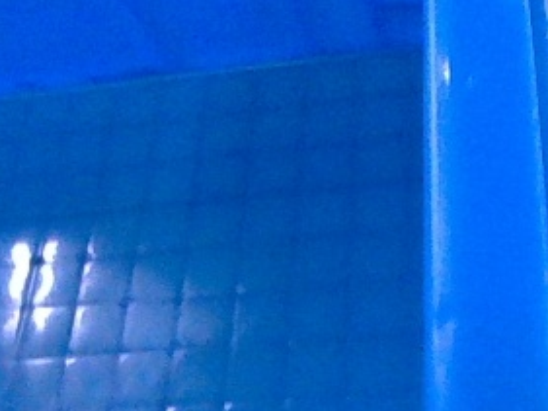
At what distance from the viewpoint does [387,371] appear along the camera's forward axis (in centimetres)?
25.8

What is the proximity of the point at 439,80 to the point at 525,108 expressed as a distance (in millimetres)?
12

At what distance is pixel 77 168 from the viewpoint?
341mm

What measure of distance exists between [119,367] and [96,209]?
7.0 cm

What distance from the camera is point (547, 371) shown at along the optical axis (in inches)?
3.26

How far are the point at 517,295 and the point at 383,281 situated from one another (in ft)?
0.618

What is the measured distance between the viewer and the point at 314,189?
30.1cm

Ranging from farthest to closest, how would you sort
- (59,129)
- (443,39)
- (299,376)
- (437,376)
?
1. (59,129)
2. (299,376)
3. (443,39)
4. (437,376)

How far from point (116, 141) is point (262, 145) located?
0.065m

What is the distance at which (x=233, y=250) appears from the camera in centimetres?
30.0

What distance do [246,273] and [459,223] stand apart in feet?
0.665

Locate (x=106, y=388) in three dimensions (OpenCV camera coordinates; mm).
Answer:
(-60, 67, 287)

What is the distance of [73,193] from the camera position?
335 mm

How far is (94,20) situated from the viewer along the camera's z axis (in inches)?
12.72

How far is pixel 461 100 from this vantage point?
105 millimetres

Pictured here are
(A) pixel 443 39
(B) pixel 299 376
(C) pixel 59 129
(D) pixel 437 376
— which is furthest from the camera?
(C) pixel 59 129

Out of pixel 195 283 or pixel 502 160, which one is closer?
pixel 502 160

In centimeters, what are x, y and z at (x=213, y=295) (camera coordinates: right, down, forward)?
(-2.2, 3.4, 29.3)

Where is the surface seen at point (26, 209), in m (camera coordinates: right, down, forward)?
(-0.100, 0.003, 0.339)

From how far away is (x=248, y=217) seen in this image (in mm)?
305

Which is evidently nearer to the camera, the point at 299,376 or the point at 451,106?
the point at 451,106

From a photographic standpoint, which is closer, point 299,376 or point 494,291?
point 494,291
